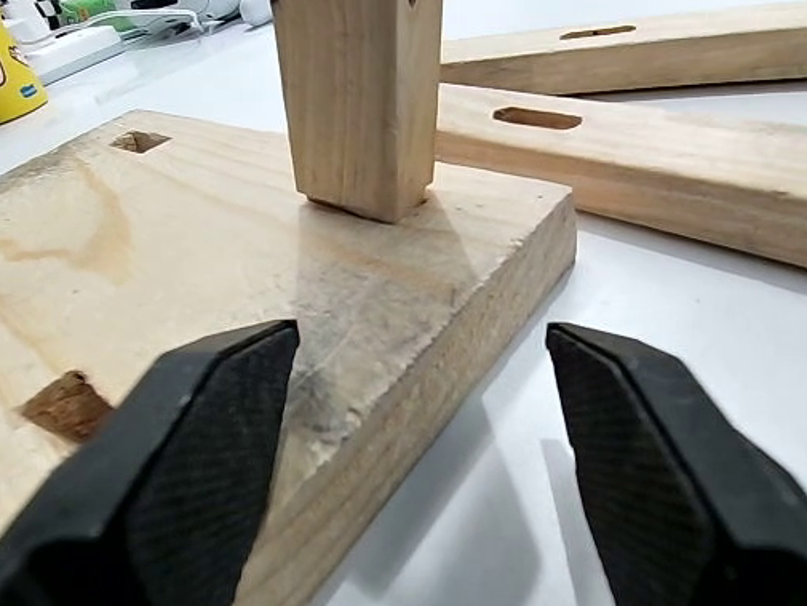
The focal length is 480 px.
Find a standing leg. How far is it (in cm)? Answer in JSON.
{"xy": [357, 45], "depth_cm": 11.6}
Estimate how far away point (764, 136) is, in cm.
14.3
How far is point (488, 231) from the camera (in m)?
0.119
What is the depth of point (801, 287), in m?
0.127
